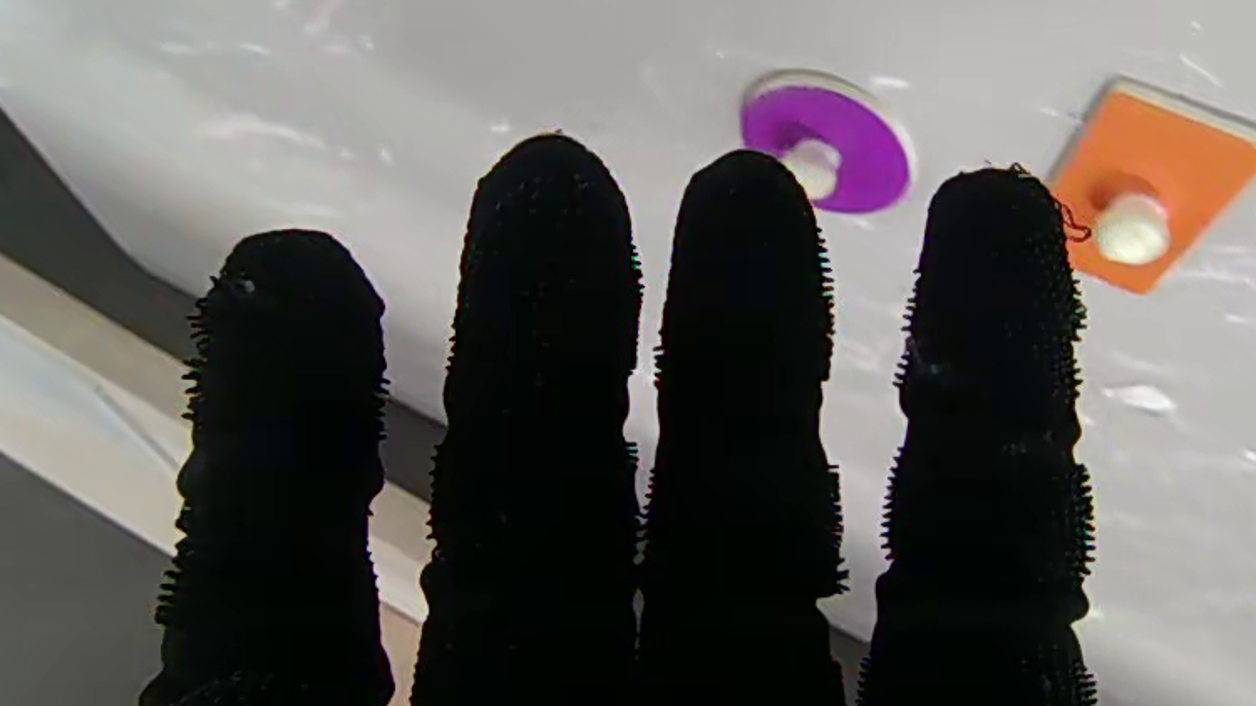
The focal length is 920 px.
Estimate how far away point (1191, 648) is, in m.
0.369
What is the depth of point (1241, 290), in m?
0.198
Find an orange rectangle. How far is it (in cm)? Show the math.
Position in the image: (1151, 186)
Endpoints: (1071, 135), (1211, 225)
Span in pixels = sqrt((1211 - 1071)^2 + (225 - 135)^2) = 166 px
Actual span ≈ 3.3 cm
Depth = focal length * actual span / span in pixels = 920 * 3.3 / 166 = 18.3 cm
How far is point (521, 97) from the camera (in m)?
0.257
